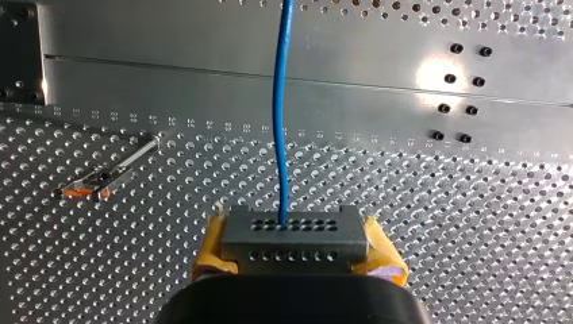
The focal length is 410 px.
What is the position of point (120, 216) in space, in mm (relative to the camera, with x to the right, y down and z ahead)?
(-192, 50, 468)

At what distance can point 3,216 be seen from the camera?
18.37 inches

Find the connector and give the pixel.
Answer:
[295, 234]

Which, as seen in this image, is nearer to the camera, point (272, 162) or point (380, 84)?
point (380, 84)

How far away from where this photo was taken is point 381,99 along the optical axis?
0.430 metres

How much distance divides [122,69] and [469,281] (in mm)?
467

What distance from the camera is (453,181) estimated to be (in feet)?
1.504

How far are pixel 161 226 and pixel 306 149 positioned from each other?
0.190m

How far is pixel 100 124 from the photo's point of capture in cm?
43.6

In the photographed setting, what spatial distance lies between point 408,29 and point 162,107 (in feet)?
0.869

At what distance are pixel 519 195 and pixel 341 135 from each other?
0.217 meters

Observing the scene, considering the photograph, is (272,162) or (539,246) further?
(539,246)

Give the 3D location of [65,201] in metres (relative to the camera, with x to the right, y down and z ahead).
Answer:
(-0.253, 0.032, 0.464)

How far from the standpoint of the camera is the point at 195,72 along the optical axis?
16.56 inches

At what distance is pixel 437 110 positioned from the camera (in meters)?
0.434

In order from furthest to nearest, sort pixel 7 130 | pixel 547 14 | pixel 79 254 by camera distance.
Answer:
pixel 79 254 → pixel 7 130 → pixel 547 14

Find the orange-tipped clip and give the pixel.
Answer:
(91, 184)

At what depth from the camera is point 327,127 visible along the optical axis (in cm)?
43.9

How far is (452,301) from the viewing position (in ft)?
1.664
